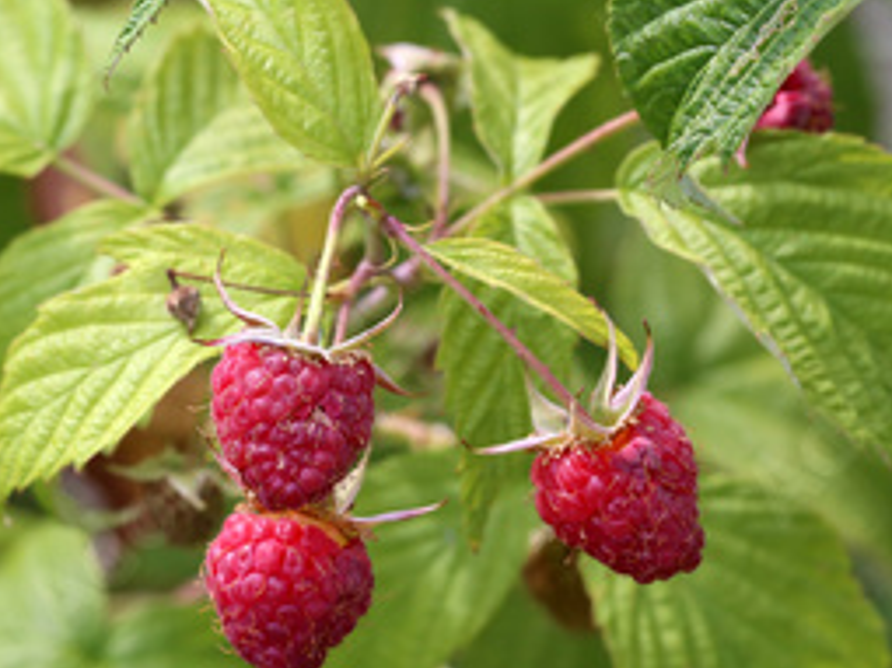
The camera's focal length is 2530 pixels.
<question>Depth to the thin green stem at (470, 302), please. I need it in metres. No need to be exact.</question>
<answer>approximately 0.28 metres</answer>
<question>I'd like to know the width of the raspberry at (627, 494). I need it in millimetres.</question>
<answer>approximately 17 millimetres</answer>
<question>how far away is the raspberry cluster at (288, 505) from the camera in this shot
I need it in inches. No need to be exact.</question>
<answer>approximately 11 inches</answer>
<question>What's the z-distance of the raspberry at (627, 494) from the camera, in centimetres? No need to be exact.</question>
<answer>approximately 27 centimetres</answer>
